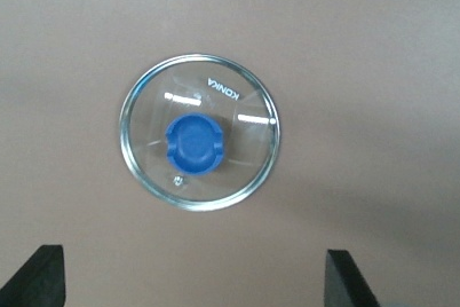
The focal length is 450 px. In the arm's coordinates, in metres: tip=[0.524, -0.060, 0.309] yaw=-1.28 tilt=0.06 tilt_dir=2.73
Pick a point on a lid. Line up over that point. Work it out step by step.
Lid: at (196, 144)
Spot straight below the gripper: (225, 124)
Gap right in the picture ≈ -0.027 m
Gap up in the picture ≈ -0.011 m
Picture right, in the arm's axes = (cos(yaw), sin(yaw)) = (cos(-1.28), sin(-1.28)) = (0.287, -0.958)
Picture up, in the arm's axes = (-sin(yaw), cos(yaw)) = (0.958, 0.287)
Move = gap right * picture right + gap up * picture up = -0.027 * (0.287, -0.958) + (-0.011) * (0.958, 0.287) = (-0.018, 0.023) m
Target = tip + move = (0.524, -0.060) + (-0.018, 0.023) = (0.506, -0.037) m
Distance to move = sqrt((-0.018)^2 + 0.023^2) = 0.029 m
Already lined up (within 0.02 m)? 0.029 >= 0.02, so no
